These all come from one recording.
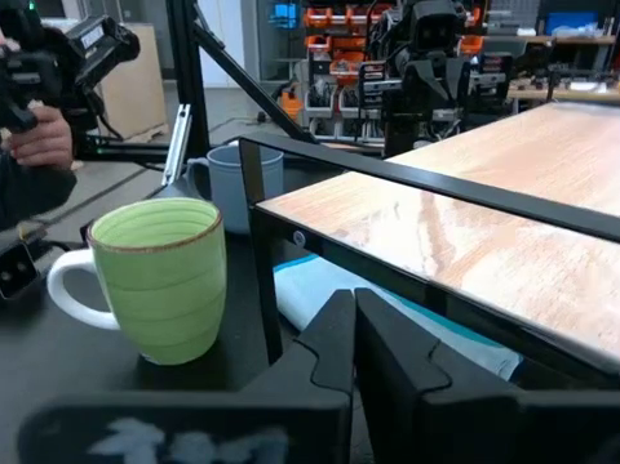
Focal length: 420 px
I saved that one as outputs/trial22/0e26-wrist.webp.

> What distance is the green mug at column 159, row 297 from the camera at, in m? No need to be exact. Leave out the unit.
0.27
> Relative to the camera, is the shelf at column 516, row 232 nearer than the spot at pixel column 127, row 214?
yes
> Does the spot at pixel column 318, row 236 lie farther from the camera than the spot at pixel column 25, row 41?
no
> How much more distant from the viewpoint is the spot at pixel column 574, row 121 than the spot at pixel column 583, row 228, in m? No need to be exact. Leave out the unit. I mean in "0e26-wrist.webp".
0.28
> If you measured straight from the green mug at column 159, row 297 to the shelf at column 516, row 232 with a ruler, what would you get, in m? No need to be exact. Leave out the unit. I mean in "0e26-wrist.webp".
0.21
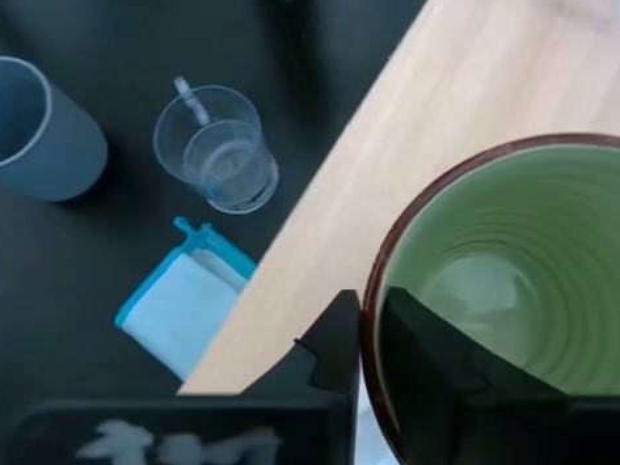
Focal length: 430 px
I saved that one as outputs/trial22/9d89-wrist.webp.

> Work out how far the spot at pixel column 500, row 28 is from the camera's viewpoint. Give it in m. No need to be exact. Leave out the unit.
0.21
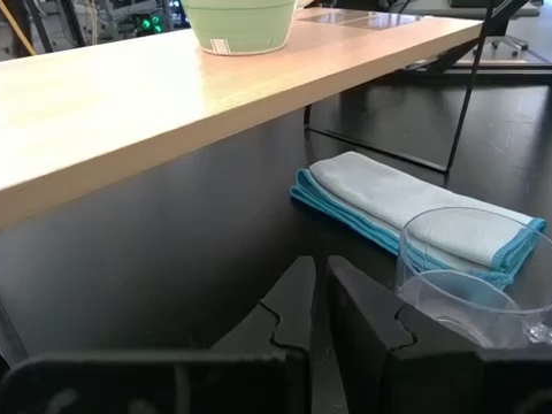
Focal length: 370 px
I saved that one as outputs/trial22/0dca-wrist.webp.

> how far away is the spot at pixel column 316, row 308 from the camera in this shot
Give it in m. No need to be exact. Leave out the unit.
0.25
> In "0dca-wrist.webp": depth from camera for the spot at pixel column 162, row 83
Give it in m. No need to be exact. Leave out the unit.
0.20
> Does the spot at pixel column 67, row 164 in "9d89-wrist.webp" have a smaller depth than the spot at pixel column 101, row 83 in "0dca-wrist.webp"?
no
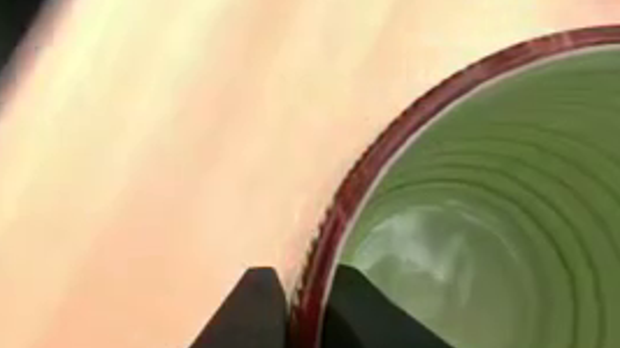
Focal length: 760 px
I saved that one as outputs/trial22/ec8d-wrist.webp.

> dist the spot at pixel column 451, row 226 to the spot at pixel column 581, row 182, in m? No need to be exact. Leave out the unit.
0.03
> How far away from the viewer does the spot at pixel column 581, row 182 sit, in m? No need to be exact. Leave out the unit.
0.14
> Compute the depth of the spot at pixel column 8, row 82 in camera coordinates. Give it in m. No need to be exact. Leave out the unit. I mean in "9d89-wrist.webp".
0.32
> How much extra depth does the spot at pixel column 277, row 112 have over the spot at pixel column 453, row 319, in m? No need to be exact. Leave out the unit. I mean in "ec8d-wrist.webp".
0.10
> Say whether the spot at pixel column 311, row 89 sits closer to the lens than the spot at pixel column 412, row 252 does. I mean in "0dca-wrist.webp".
yes
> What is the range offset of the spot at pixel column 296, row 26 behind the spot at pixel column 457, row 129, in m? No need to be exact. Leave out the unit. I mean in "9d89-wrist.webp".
0.18
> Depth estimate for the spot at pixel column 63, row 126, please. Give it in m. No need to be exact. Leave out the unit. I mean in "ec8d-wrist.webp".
0.24
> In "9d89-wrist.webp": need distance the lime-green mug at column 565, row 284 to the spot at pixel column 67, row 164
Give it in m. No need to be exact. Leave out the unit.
0.34
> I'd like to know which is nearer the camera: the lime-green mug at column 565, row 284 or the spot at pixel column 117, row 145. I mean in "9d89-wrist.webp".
lime-green mug at column 565, row 284
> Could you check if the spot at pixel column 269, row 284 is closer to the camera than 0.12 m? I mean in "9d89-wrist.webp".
no
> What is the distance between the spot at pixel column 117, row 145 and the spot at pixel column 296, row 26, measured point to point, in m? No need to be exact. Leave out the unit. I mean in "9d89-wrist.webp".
0.19
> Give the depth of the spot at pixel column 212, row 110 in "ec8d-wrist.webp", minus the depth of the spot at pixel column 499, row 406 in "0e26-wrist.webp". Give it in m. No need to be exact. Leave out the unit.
0.22
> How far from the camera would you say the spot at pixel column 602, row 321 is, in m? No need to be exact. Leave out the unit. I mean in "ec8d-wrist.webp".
0.15
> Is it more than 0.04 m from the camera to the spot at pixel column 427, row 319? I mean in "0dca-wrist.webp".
yes
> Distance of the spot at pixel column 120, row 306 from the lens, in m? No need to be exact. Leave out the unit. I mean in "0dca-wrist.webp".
0.27
